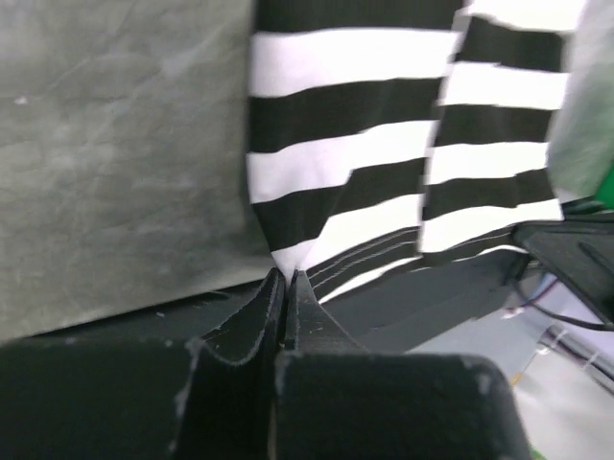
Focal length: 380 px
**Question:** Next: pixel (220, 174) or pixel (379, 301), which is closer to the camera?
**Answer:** Pixel (220, 174)

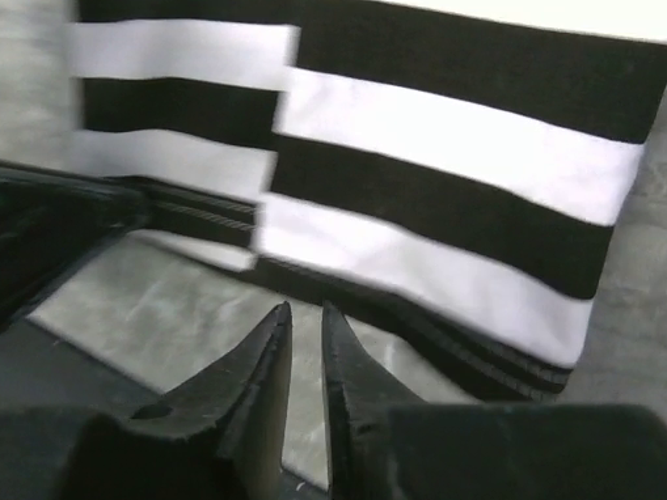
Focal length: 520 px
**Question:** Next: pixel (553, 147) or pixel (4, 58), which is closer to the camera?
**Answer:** Pixel (553, 147)

